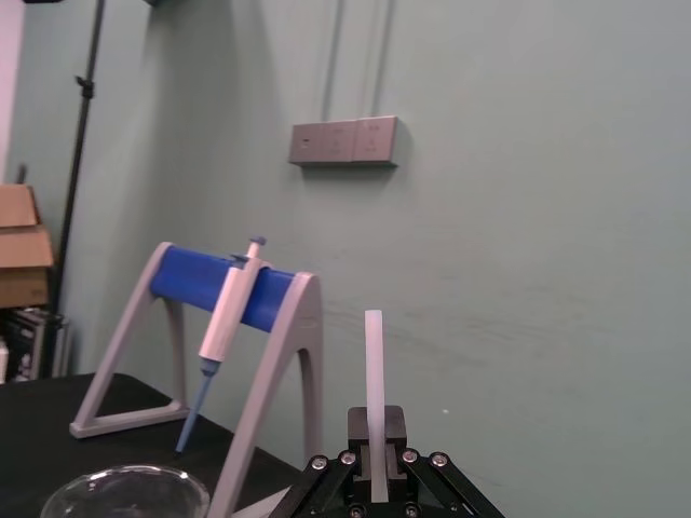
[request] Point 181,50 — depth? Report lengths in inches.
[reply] 50.6 inches.
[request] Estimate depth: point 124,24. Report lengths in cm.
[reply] 151.0 centimeters.
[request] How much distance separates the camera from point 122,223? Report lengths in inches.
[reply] 56.2 inches.
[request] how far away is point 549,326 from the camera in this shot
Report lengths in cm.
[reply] 64.6 centimeters.
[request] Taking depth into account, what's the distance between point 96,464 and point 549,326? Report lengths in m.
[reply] 0.641 meters.
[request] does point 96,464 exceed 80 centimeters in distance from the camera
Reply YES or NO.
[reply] NO.
